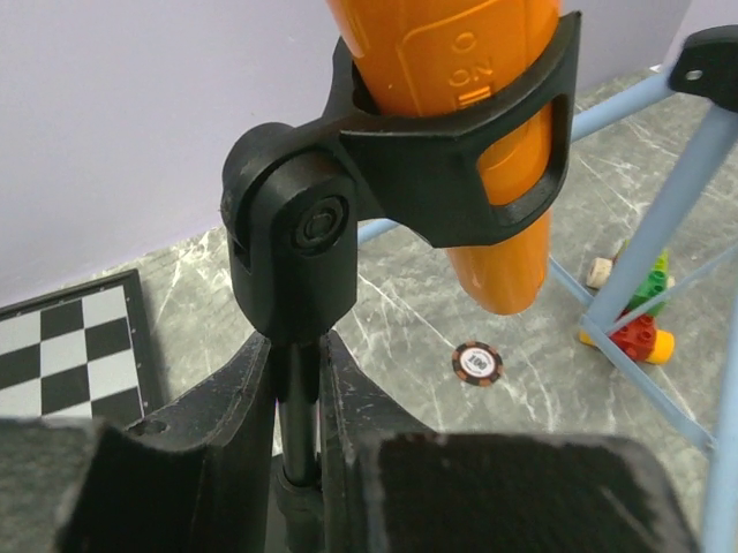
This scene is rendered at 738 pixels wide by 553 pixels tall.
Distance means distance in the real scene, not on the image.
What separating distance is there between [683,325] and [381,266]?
10.26 inches

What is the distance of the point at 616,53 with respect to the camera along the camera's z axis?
686mm

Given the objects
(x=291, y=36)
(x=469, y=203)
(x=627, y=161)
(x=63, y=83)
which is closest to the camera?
(x=469, y=203)

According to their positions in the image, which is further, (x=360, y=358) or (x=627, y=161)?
(x=627, y=161)

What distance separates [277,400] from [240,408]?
1.60 inches

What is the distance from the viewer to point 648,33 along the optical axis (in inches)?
27.47

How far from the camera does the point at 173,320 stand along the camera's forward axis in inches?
16.79

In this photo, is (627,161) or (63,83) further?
(627,161)

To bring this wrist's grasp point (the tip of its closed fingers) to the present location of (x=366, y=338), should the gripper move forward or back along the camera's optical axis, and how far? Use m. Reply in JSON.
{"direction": "forward", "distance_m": 0.276}

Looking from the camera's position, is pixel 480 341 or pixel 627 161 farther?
pixel 627 161

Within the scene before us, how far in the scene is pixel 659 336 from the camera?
404 millimetres

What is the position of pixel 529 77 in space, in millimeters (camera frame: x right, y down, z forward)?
(30, -37, 97)

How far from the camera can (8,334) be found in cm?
38.5

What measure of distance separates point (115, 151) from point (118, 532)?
0.43 m

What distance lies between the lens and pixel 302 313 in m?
0.10

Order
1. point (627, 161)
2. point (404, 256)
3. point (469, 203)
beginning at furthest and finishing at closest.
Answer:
point (627, 161), point (404, 256), point (469, 203)

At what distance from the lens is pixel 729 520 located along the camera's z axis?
0.24m

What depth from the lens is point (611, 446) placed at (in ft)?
0.12

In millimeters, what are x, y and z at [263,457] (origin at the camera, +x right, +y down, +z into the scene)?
(-21, 36, 97)

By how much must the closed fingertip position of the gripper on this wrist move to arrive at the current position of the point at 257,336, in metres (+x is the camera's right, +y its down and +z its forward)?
(-0.008, -0.003, -0.022)

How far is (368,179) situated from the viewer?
0.340 feet

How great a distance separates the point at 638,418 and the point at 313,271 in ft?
1.22

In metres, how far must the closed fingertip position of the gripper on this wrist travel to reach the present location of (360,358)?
0.27

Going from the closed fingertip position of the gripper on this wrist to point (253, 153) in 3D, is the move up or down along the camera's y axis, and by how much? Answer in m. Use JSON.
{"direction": "up", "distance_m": 0.041}

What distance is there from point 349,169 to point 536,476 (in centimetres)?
7.6

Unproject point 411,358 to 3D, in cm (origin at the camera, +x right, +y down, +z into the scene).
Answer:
(3.3, 6.7, 41.2)

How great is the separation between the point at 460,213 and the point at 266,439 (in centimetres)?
6.4
